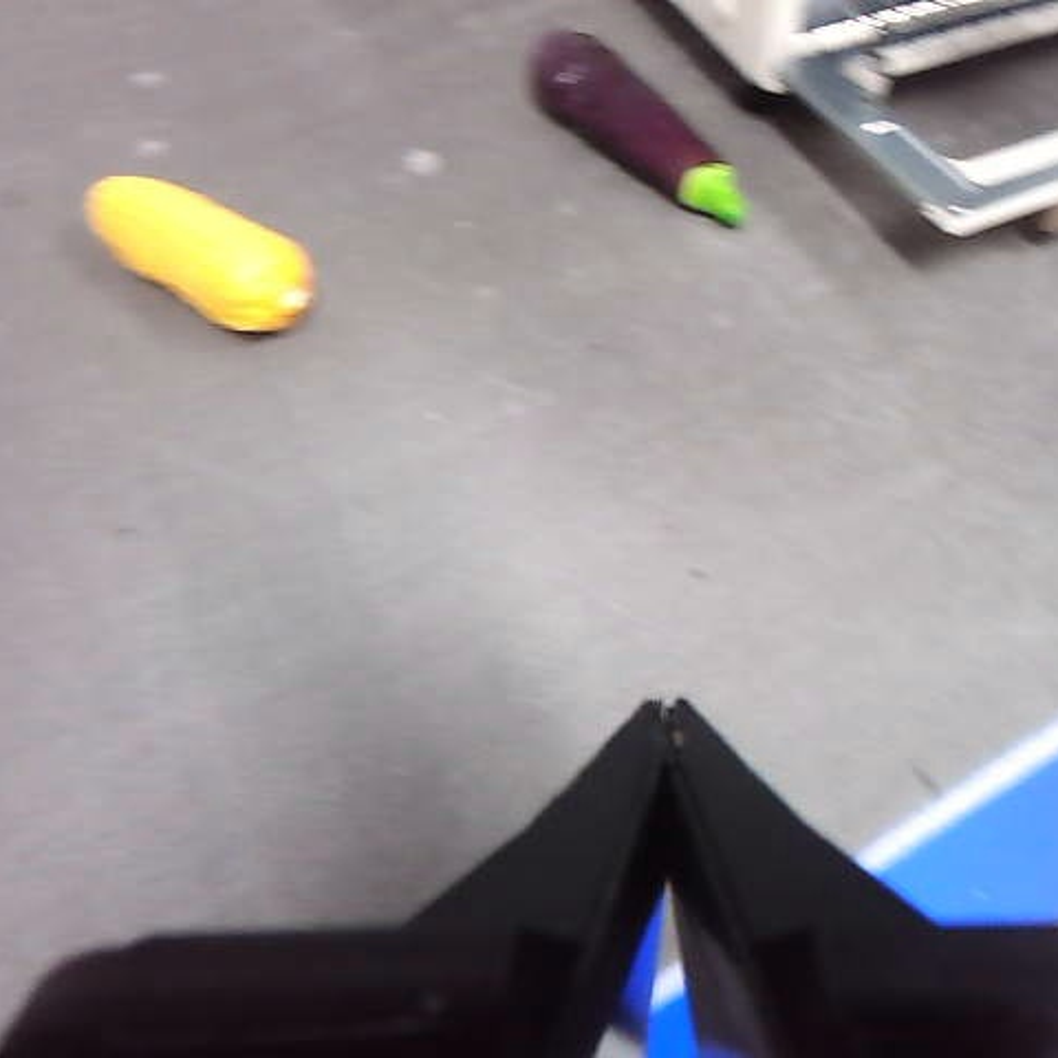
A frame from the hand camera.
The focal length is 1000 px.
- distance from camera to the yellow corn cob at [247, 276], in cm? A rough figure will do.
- I'd say 45 cm.
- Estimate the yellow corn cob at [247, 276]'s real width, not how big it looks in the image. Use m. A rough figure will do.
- The yellow corn cob at [247, 276]: about 0.04 m.
